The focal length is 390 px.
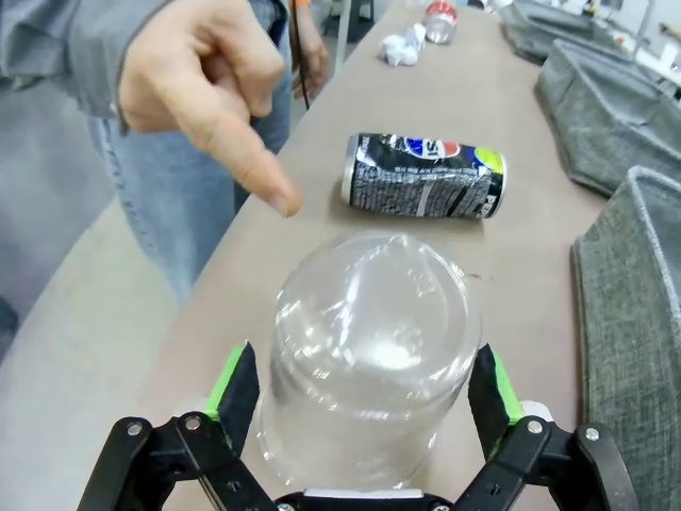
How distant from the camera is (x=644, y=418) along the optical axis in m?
0.131

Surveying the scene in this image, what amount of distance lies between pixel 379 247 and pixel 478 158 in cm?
15.4

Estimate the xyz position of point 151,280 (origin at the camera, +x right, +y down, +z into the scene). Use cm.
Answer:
(-65.0, 6.8, 118.7)

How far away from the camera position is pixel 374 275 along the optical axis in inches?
5.03

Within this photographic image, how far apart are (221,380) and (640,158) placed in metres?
0.380

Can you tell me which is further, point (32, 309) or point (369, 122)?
point (32, 309)

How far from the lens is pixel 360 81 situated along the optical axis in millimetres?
410

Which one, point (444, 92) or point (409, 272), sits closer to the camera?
point (409, 272)

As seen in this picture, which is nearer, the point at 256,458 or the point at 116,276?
the point at 256,458

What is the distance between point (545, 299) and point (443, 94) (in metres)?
0.282

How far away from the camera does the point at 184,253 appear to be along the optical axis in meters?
0.549

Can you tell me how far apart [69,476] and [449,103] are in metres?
1.258

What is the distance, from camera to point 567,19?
66.1 cm

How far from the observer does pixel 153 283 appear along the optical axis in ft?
3.872

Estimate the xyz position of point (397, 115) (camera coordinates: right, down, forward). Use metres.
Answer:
(0.053, -0.146, 0.368)

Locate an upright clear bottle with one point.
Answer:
(372, 331)

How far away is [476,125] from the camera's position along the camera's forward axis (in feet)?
1.228

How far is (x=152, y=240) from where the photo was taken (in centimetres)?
53.2
